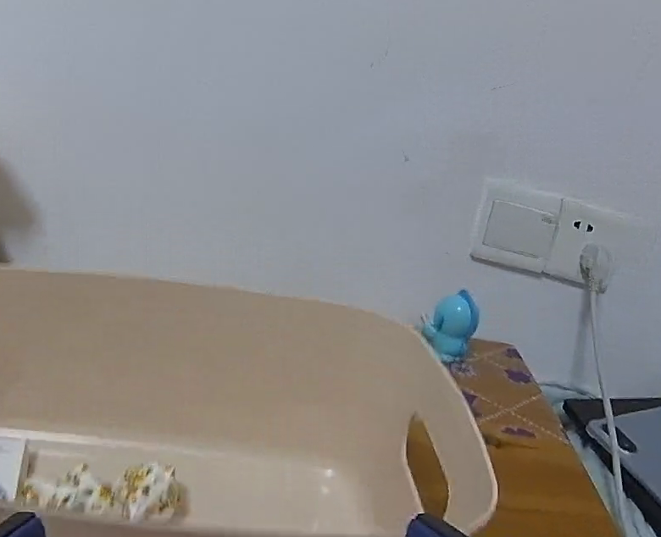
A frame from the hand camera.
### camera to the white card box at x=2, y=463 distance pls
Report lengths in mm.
327 mm

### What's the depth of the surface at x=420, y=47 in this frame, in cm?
61 cm

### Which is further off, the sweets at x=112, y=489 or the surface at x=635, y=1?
the surface at x=635, y=1

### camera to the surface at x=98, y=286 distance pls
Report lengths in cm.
36 cm

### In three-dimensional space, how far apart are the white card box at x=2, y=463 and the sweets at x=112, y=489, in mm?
74 mm

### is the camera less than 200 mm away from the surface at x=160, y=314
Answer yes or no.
no

